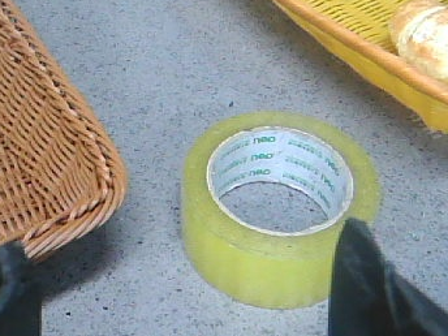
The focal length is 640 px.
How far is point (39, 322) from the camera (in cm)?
11.2
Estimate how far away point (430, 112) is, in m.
0.401
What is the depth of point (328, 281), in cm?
34.5
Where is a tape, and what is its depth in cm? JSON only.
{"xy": [266, 268], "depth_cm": 32.5}
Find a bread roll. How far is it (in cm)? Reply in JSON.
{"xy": [439, 38], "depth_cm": 43.3}
